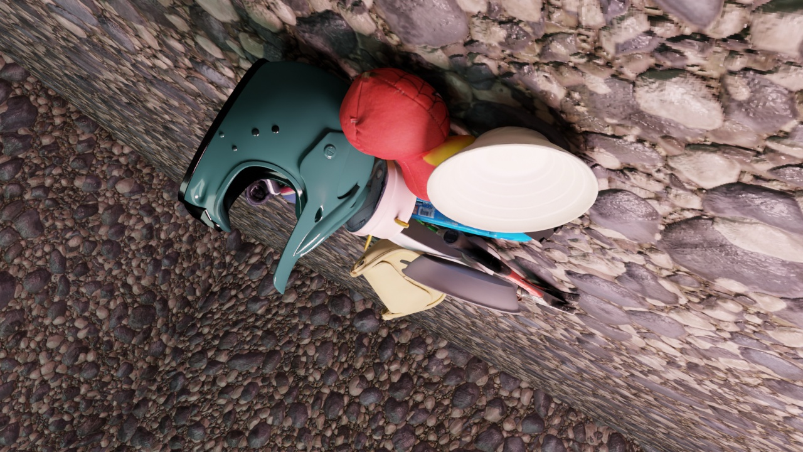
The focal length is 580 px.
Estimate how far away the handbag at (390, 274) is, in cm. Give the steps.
Edge pixels: (374, 243), (424, 310)
Physical span: about 20.2 cm
Span in pixels = sqrt((424 - 374)^2 + (310 - 243)^2) = 84 px
Distance from the camera = focal length * physical span / span in pixels = 580 * 20.2 / 84 = 139.5 cm
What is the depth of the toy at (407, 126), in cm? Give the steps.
Edge pixels: (352, 81), (449, 157)
Physical span: about 14.5 cm
Span in pixels = sqrt((449 - 352)^2 + (157 - 81)^2) = 123 px
Distance from the camera = focal length * physical span / span in pixels = 580 * 14.5 / 123 = 68.4 cm
